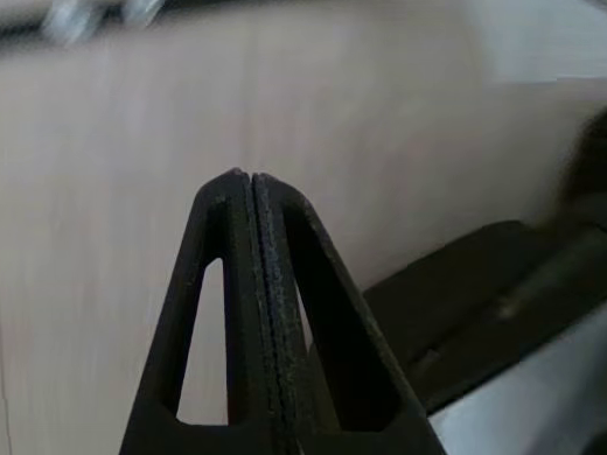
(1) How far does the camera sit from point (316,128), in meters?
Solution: Around 0.59 meters.
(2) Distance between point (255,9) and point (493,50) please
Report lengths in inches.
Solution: Around 7 inches.
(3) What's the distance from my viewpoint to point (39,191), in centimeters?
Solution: Around 59 centimeters.
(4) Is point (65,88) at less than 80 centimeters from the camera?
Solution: Yes.
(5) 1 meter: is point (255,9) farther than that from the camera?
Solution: No.
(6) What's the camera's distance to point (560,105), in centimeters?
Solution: Around 61 centimeters.
